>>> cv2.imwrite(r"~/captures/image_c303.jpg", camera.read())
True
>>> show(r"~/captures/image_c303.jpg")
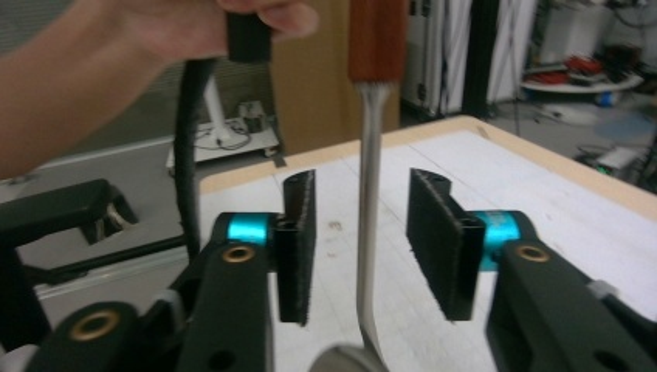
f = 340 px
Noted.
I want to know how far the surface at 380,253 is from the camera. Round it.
roughly 38 centimeters
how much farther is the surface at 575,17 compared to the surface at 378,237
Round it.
roughly 205 centimeters
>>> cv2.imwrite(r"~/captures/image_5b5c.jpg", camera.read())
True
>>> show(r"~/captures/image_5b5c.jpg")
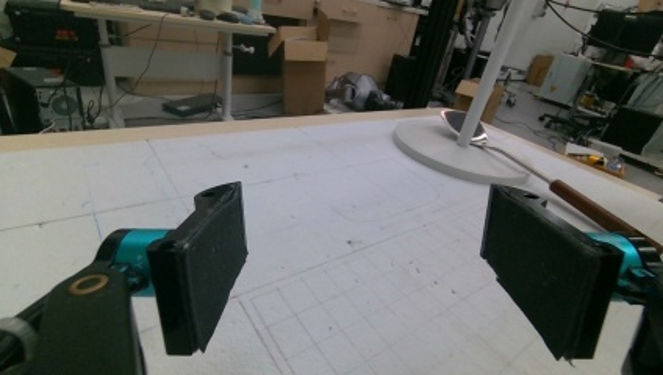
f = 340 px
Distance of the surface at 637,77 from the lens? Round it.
roughly 302 centimeters
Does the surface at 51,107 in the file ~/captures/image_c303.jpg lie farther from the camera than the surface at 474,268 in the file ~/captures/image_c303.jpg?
yes
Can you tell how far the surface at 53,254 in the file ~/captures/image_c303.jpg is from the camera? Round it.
roughly 155 centimeters
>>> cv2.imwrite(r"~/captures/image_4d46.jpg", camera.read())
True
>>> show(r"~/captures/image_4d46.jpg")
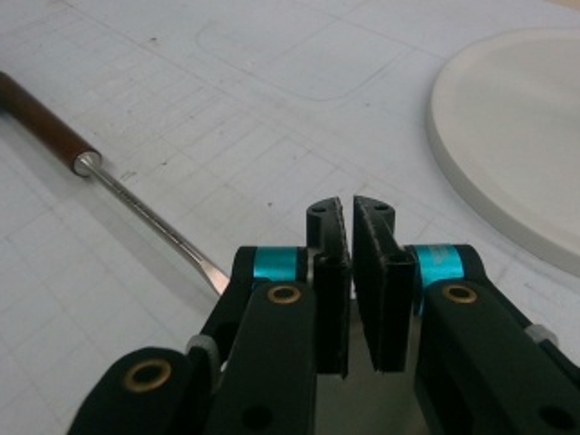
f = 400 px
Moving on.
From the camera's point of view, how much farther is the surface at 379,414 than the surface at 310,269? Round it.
roughly 5 centimeters
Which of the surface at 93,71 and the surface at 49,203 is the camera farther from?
the surface at 93,71
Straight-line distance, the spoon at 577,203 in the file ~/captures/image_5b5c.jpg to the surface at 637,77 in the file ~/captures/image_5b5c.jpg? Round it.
roughly 373 centimeters
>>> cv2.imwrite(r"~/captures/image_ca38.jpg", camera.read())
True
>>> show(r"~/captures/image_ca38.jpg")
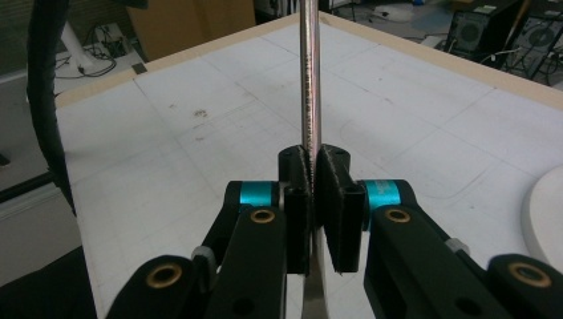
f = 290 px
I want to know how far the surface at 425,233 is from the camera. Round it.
roughly 6 centimeters
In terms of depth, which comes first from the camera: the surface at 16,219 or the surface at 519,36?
the surface at 16,219
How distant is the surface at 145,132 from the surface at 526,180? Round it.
roughly 42 centimeters
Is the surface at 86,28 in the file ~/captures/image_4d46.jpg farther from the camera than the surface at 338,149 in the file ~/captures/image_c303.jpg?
no
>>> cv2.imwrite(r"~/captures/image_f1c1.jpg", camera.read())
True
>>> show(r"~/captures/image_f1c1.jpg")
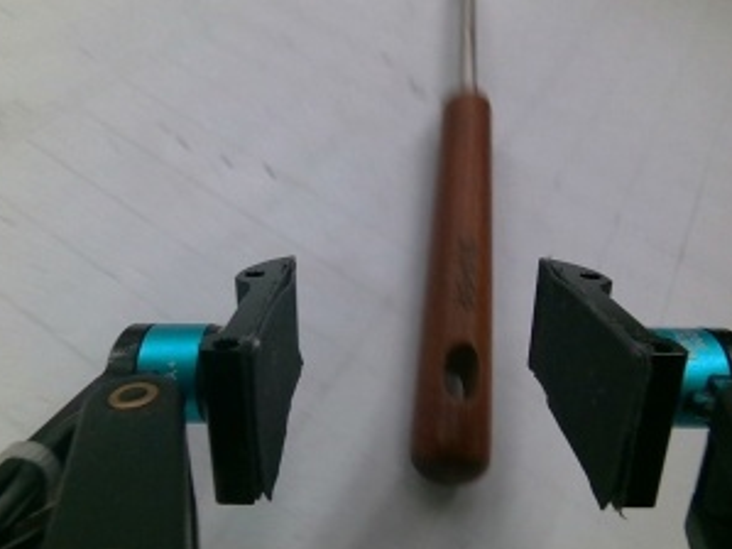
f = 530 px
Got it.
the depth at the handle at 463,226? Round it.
roughly 16 centimeters
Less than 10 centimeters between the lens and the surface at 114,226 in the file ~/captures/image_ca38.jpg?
no
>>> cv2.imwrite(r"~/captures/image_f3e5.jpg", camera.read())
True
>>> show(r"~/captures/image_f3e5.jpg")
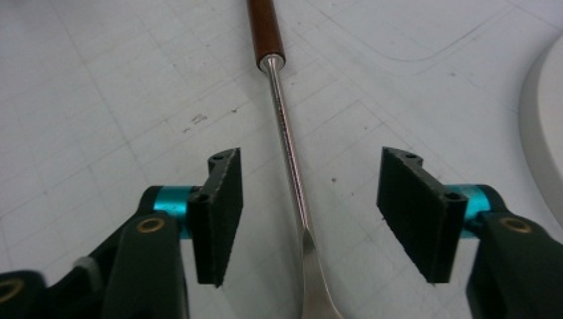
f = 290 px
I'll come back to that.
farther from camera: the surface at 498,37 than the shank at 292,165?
yes
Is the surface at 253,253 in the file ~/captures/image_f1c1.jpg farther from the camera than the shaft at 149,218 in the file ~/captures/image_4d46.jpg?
no
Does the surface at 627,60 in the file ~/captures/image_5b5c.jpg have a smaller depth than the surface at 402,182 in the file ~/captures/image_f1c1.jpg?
no
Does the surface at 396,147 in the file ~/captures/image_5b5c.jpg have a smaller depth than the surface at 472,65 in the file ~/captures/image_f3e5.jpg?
no
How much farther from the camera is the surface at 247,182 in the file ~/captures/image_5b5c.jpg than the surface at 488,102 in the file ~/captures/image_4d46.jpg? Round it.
12 centimeters
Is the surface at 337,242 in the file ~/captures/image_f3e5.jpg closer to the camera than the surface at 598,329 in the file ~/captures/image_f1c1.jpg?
no
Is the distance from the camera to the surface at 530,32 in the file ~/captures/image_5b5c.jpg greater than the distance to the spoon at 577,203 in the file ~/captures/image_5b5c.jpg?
yes
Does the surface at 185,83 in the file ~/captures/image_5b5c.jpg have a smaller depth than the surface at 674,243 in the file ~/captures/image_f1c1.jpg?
no
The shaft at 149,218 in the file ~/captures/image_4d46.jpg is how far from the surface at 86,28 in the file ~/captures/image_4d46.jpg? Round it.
roughly 23 centimeters
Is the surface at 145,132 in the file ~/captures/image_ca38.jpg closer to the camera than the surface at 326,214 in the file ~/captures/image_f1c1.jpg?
no
